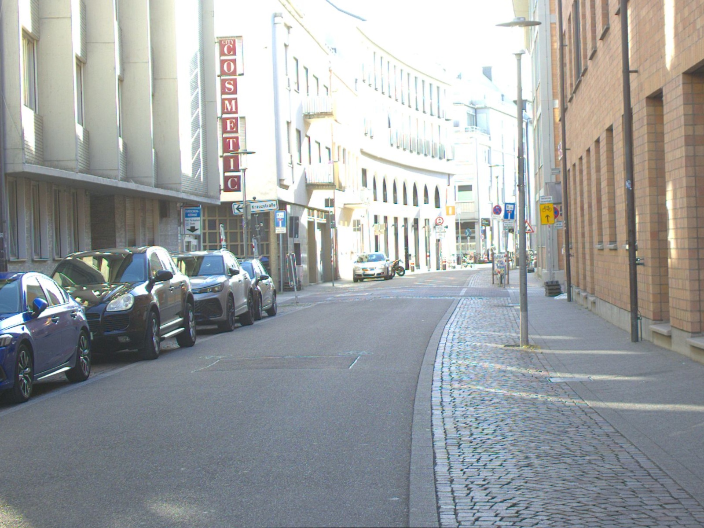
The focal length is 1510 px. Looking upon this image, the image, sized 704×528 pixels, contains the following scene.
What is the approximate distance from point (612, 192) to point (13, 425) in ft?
60.8

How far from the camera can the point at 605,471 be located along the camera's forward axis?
9.91 metres

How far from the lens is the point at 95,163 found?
31.5 metres

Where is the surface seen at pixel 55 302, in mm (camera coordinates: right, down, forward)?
(-3333, 423, 17007)

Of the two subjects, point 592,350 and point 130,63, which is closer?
point 592,350

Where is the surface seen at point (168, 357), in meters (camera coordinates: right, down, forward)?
(-2.66, 1.35, 21.90)

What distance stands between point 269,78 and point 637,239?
35024mm

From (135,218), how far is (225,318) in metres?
8.44

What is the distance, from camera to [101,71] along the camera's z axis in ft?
109

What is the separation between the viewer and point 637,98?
2174 centimetres

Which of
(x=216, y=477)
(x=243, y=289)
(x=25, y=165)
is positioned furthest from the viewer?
(x=243, y=289)

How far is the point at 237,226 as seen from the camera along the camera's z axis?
49672mm

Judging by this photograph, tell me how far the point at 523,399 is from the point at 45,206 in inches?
612

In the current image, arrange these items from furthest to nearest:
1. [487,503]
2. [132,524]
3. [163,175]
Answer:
[163,175], [487,503], [132,524]

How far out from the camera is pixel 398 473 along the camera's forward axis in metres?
9.87

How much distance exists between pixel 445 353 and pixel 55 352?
20.3 feet

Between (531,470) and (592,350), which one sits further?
(592,350)

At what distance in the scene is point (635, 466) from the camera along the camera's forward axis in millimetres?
10138

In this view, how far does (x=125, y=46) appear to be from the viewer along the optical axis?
109 feet

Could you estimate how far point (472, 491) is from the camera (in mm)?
9154

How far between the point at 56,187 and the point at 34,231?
2.01 meters

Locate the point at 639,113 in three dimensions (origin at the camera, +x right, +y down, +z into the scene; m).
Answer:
(4.19, -2.18, 21.87)

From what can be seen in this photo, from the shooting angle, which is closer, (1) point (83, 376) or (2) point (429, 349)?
(1) point (83, 376)
